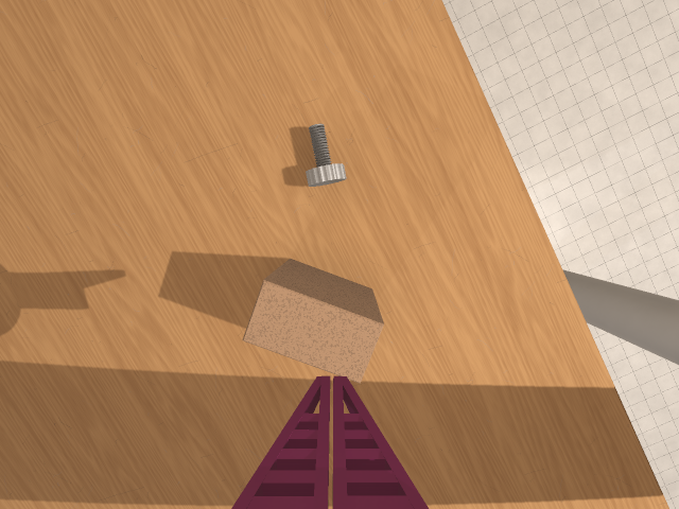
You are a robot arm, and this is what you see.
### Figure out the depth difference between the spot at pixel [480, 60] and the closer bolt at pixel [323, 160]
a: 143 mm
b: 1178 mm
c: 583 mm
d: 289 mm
c: 583 mm

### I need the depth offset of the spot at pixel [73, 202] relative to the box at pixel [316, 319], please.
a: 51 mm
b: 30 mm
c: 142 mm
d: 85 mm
d: 85 mm

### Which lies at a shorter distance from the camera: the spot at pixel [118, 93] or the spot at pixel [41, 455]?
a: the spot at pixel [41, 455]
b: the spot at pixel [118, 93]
b: the spot at pixel [118, 93]

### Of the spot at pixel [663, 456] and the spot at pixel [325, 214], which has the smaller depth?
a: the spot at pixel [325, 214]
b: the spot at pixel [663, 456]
a: the spot at pixel [325, 214]

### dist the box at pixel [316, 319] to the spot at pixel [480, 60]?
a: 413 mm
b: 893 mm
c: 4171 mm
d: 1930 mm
b: 893 mm

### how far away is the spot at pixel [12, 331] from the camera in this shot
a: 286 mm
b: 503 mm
a: 286 mm

